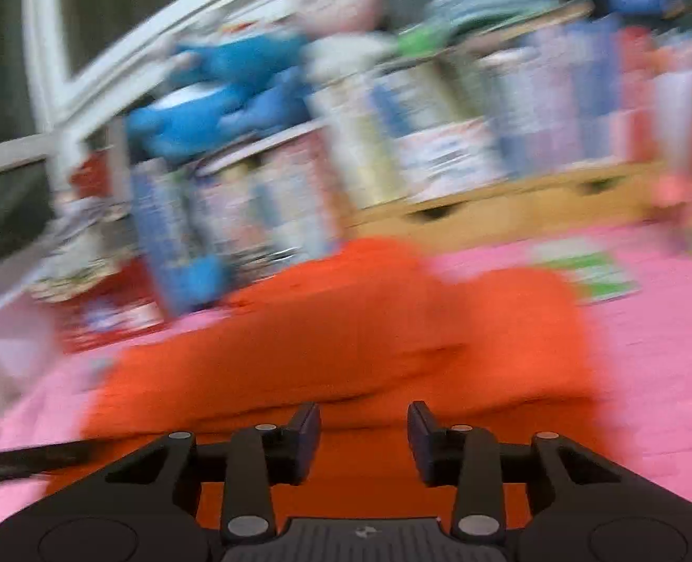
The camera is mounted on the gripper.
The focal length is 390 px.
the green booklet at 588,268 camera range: 35.1 cm
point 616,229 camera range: 41.9 cm
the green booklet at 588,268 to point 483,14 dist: 40.4 cm
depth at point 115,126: 55.9 cm
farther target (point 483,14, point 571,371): point 483,14
